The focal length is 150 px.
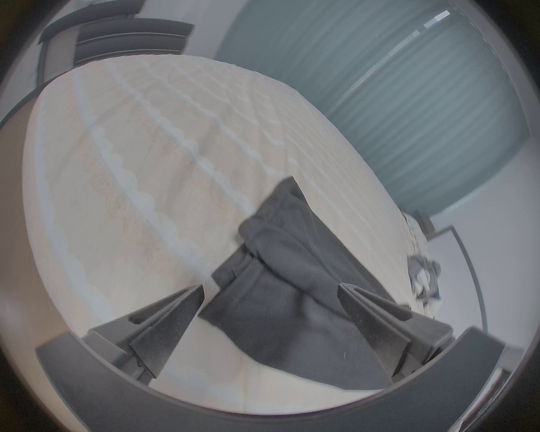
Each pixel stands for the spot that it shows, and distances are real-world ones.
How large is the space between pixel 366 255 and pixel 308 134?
36.7 centimetres

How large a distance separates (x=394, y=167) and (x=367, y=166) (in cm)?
59.9

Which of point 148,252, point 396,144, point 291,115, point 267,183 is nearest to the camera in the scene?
point 148,252

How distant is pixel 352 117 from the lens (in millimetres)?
1122

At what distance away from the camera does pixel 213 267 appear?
0.356 feet

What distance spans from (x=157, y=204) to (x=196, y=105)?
0.180m

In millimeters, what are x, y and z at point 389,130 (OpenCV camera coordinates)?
(1140, -809, 1012)

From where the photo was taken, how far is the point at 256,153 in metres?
0.204

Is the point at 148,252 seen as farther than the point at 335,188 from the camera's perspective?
No

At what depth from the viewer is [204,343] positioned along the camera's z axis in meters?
0.075

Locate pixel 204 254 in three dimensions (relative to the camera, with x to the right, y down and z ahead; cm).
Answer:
(-5.2, 3.1, 10.9)

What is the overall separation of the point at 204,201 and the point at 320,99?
1.630 meters

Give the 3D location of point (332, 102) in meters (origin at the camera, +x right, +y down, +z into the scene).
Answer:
(0.614, -1.099, 1.120)

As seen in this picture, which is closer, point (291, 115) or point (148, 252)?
point (148, 252)

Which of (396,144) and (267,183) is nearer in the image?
(267,183)

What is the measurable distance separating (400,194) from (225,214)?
190.9 cm

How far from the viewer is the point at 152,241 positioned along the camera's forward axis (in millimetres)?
88

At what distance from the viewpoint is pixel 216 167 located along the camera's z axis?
0.507 ft

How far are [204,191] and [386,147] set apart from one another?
169.3 cm

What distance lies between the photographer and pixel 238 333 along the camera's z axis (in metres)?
0.083

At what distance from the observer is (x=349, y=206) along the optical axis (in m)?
0.314

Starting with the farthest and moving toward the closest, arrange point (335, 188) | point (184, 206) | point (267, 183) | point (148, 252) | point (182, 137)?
1. point (335, 188)
2. point (267, 183)
3. point (182, 137)
4. point (184, 206)
5. point (148, 252)

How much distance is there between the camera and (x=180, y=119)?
14.8 cm
